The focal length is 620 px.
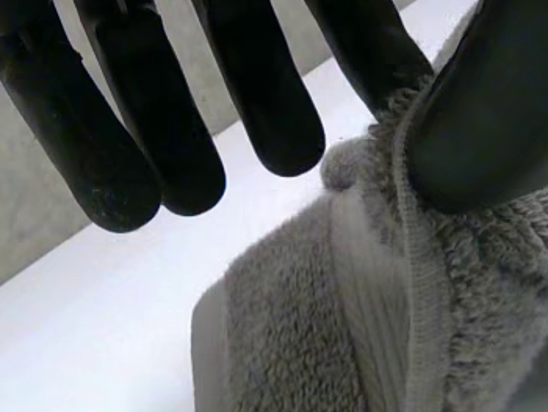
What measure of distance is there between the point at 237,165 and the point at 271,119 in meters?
0.420

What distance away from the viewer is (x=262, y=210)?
1.524 ft

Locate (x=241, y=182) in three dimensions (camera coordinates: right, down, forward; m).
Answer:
(-0.027, -0.020, 0.529)

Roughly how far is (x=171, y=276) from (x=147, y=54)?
0.313m

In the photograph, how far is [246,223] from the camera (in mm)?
460

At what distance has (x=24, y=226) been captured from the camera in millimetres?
612

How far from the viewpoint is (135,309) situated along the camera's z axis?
1.408ft

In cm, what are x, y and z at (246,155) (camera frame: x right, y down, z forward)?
(-2.5, -4.7, 58.1)

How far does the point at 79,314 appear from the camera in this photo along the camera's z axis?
0.467 metres

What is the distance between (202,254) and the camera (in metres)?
0.450

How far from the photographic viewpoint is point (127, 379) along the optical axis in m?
0.361

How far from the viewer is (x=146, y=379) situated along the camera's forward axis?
1.151 ft

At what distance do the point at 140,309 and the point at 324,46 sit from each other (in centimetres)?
40.9

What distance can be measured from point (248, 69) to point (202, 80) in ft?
1.709

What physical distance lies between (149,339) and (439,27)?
1.393 ft

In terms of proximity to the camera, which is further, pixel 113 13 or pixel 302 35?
pixel 302 35

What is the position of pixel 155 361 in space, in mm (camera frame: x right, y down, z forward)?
(-69, 91, 362)

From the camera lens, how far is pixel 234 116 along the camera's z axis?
680 millimetres

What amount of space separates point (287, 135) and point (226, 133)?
0.516 m
